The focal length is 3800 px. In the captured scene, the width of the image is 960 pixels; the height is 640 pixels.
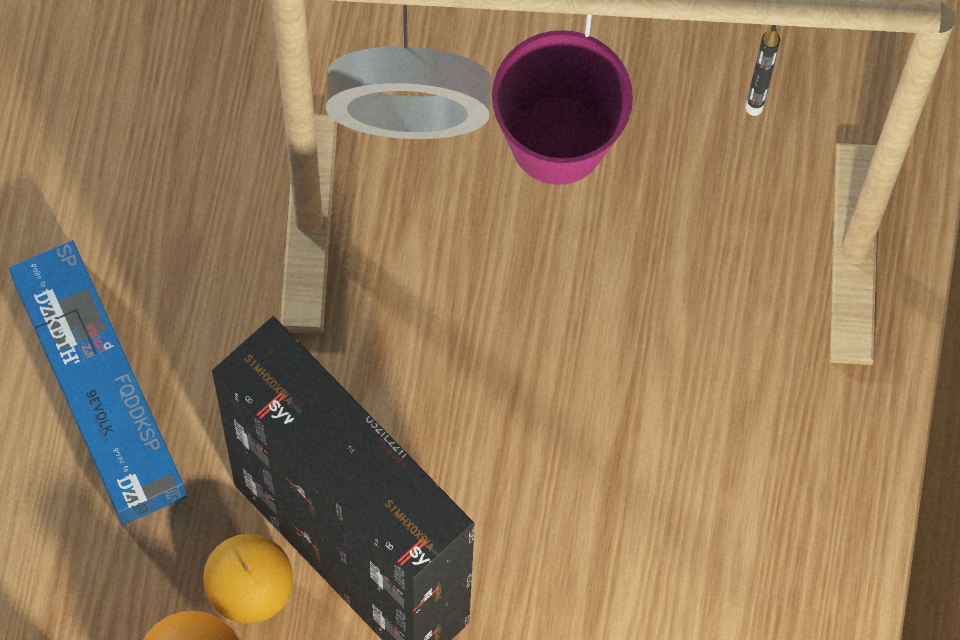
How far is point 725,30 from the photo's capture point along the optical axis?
2.734 m

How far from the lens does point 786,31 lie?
8.972ft

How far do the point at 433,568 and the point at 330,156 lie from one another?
0.449 m

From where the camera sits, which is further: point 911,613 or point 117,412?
point 911,613

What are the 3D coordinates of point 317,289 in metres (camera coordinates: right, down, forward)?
(-0.114, -0.021, 2.662)

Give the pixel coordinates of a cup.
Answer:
(561, 104)

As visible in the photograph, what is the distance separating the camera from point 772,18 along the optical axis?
2.233m

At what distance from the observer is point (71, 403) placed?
2.608 m

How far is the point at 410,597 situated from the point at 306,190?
34.3cm

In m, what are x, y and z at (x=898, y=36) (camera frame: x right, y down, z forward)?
(0.301, -0.204, 2.735)

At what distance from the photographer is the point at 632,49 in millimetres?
2729

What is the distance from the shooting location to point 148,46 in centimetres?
272.5

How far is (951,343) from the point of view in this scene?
363.7 cm

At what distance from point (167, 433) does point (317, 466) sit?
13.05 inches

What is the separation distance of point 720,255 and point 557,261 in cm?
11.5

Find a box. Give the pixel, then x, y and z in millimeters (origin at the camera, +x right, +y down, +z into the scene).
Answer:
(344, 490), at (-83, 104, 2330)

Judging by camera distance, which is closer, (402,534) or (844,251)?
(402,534)

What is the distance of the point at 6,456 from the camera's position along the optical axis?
8.652 feet

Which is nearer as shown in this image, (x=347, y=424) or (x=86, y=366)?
(x=347, y=424)
